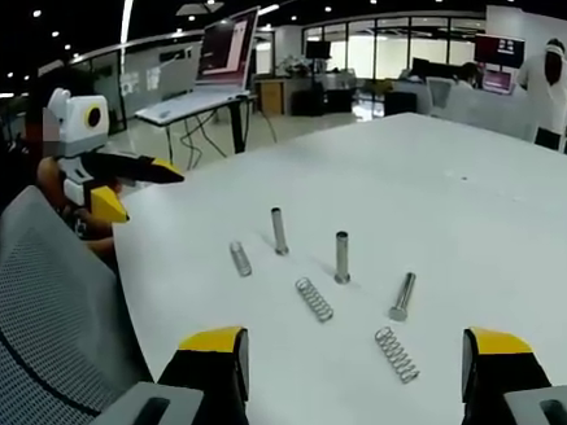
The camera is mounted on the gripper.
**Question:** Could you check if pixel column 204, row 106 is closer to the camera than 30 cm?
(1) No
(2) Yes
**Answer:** 1

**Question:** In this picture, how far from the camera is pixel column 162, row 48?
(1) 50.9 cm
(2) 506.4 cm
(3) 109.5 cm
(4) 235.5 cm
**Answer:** 2

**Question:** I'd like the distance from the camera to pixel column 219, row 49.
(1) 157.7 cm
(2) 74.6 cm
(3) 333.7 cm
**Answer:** 2

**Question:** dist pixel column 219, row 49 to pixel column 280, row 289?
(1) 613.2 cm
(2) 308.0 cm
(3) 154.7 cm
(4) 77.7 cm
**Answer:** 4

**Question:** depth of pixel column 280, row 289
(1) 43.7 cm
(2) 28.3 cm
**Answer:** 2

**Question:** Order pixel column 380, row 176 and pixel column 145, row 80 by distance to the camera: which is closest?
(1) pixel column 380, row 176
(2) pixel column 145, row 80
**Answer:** 1

